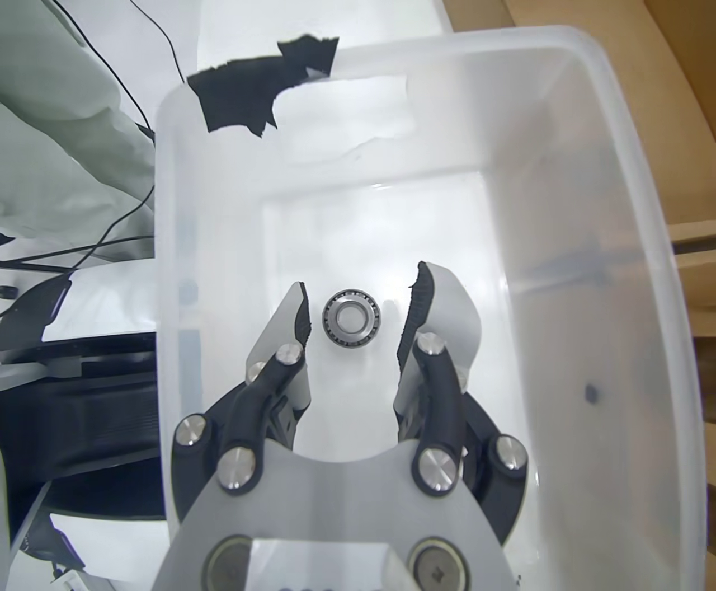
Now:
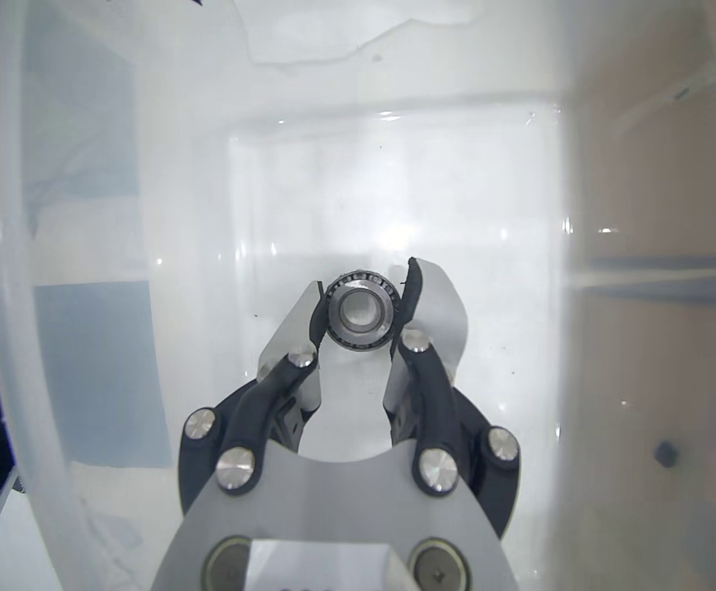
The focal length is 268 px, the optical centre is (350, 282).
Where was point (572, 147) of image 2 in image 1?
[494, 198]
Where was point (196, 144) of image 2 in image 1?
[240, 213]
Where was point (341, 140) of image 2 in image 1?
[338, 206]
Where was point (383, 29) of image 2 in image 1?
[361, 137]
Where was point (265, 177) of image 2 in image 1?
[286, 232]
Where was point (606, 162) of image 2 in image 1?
[513, 204]
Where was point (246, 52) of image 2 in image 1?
[273, 155]
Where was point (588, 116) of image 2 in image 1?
[499, 177]
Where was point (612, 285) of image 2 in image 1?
[533, 285]
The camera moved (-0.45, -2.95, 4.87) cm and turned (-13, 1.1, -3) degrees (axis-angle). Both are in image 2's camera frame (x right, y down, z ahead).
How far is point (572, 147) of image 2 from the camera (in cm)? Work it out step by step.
In image 1: (494, 198)
Lens distortion: too large to triangulate
Depth ≈ 11.9 cm
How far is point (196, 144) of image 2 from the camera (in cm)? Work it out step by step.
In image 1: (240, 213)
Lens distortion: small
Without the rotation = (240, 213) rotated by (13, -1.1, 3) degrees = (229, 135)
Shift in x = 229 − 196 = 33 px
Pixels from centre = 229 − 350 = -121 px
Depth = (focal length × move right − pixels from centre × move ahead) / shift = (268 × (-0.45) − (-121) × 4.87) / 33 = (-120.6 − (-589.27)) / 33 = 468.67 / 33 = 14.2 cm
